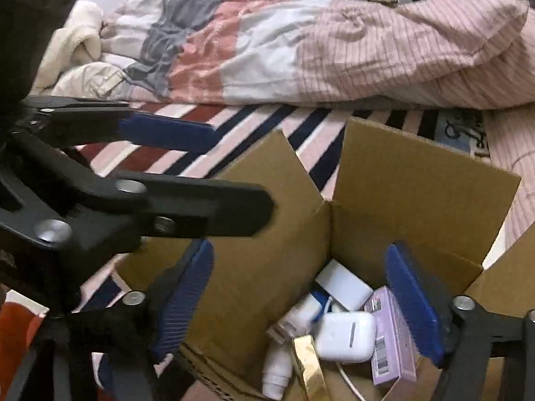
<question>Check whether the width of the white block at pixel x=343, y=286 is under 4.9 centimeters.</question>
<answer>Yes</answer>
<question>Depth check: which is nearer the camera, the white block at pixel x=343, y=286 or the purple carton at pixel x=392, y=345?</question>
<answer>Pretty sure it's the purple carton.</answer>
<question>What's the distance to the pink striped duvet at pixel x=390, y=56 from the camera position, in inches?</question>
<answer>Approximately 16.5 inches.</answer>
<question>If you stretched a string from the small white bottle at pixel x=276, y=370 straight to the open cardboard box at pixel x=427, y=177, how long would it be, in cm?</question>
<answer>They're about 18.8 centimeters apart.</answer>
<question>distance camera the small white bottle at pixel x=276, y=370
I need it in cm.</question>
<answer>About 19.0 centimeters from the camera.</answer>
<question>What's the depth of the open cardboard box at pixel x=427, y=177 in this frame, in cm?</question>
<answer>The camera is 17.6 centimeters from the open cardboard box at pixel x=427, y=177.</answer>
